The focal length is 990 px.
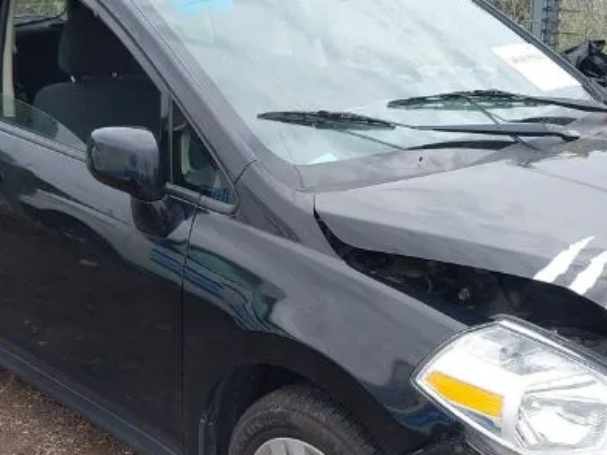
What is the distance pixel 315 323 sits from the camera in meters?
2.30

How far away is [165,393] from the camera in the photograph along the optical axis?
2.82 meters

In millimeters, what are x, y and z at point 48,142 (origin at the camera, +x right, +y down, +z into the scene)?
(-801, -267, 3163)

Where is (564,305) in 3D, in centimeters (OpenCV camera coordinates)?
(62, 18, 232)

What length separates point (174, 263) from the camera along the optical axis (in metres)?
2.66

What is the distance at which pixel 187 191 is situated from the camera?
2.68 meters

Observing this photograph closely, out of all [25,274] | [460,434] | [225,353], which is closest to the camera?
[460,434]

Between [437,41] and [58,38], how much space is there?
1317 mm

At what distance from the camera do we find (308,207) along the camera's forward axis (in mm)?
2441

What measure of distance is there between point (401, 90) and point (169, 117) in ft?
2.35

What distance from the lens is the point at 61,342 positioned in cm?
320

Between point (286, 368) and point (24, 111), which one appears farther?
point (24, 111)

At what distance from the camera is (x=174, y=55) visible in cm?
276

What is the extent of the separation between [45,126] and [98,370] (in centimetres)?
81

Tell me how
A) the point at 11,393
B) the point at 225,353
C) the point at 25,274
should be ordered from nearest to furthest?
the point at 225,353, the point at 25,274, the point at 11,393

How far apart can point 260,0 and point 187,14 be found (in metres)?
0.27

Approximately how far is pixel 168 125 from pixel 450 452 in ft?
3.89

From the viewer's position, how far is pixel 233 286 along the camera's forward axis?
2.50 meters

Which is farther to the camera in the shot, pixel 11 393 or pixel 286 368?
pixel 11 393

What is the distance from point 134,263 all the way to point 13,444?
4.09 ft

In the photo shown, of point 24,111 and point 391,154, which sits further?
point 24,111

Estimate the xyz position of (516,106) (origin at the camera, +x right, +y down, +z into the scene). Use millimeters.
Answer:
(668, -378, 3113)

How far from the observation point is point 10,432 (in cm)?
372
